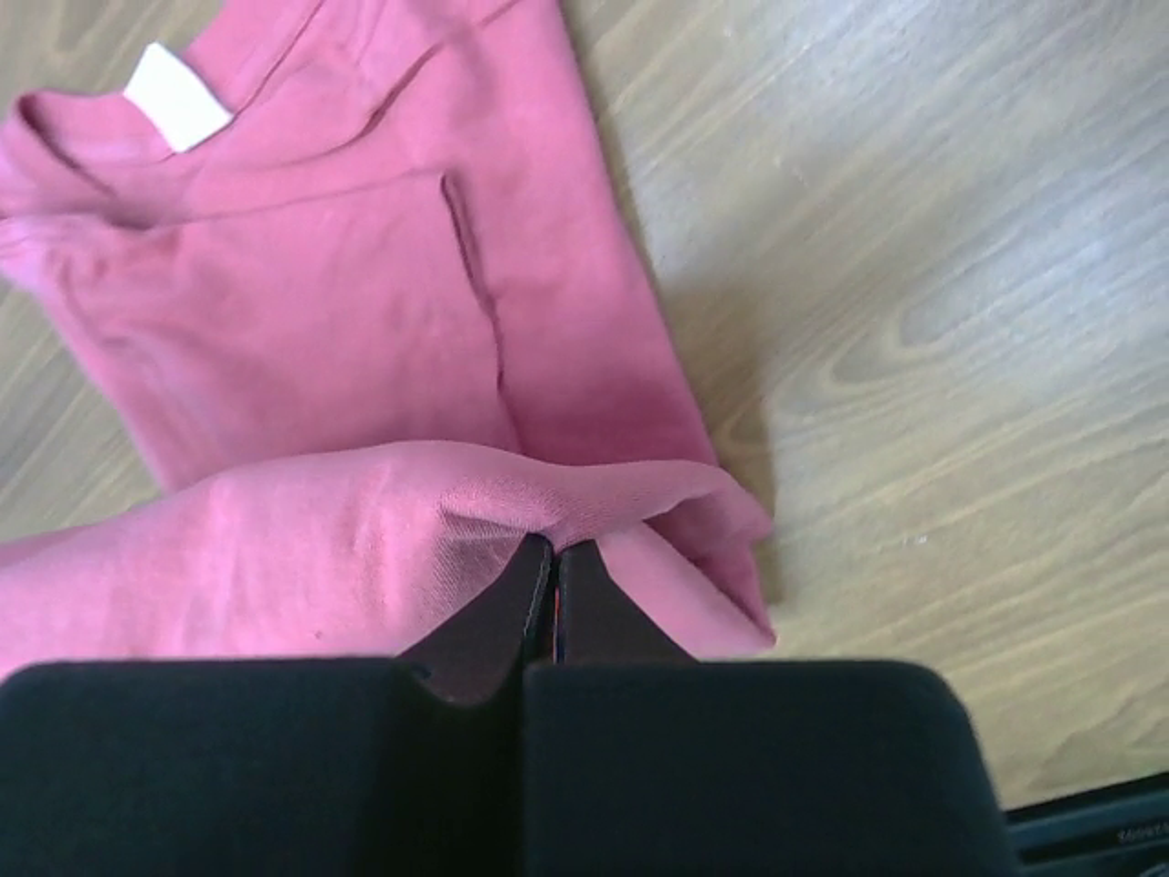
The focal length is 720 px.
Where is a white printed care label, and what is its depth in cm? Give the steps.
Pixel: (165, 90)
Endpoints: (141, 62), (208, 138)
Apparent size = sqrt((208 - 141)^2 + (138 - 62)^2) = 101 px
Actual size: about 3.7 cm
Depth = focal length * actual size / apparent size = 720 * 3.7 / 101 = 26.4 cm
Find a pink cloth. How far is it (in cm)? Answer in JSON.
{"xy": [391, 256], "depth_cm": 27.2}
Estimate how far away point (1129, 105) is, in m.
0.191
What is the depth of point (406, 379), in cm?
29.0
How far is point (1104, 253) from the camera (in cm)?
20.5
